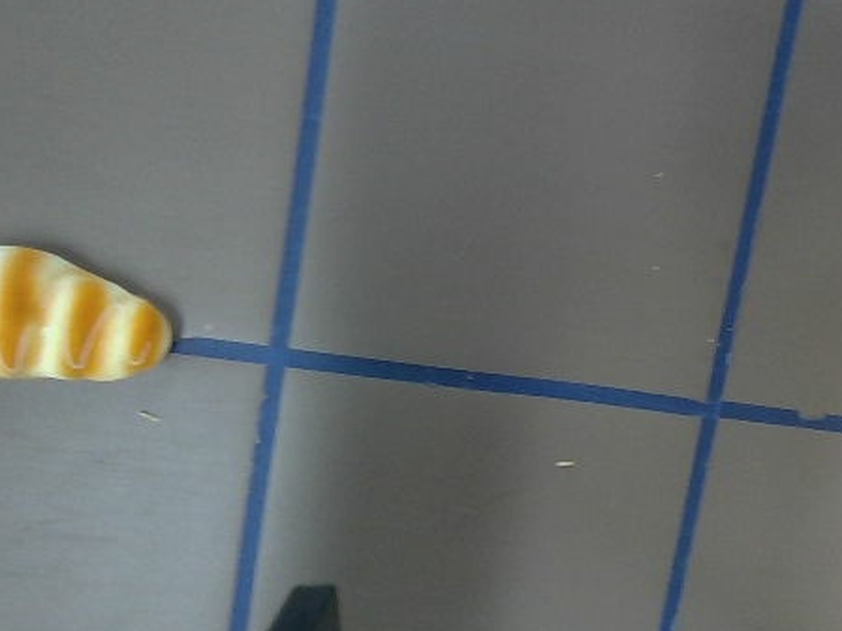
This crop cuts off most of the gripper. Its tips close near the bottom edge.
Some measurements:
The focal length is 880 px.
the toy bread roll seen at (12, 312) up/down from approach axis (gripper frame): 2.7 centimeters up
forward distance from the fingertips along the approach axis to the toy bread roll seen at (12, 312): 23.6 centimeters
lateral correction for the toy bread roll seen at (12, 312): left
